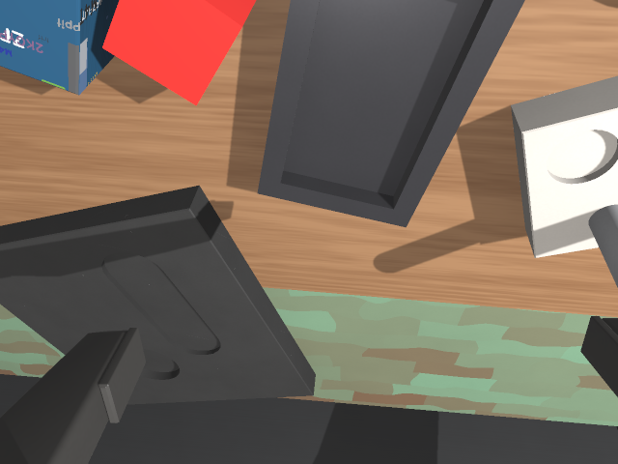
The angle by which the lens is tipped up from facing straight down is 46°.
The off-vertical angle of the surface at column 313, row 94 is 90°.
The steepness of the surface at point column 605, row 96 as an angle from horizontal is 90°.
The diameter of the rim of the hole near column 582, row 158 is 2.3 cm.
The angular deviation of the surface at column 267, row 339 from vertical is 89°.
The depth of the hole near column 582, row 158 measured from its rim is 0.3 cm.
